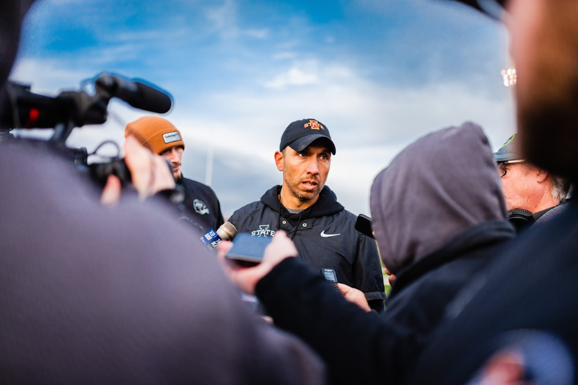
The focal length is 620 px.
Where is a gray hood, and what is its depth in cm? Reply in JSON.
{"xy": [434, 194], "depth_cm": 127.8}
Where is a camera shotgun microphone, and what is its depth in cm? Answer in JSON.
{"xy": [135, 93], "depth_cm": 113.5}
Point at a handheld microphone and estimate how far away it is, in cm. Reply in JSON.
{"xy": [218, 235], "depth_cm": 202.4}
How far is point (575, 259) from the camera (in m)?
0.93
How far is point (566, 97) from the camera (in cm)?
93.9
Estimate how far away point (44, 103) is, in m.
1.01
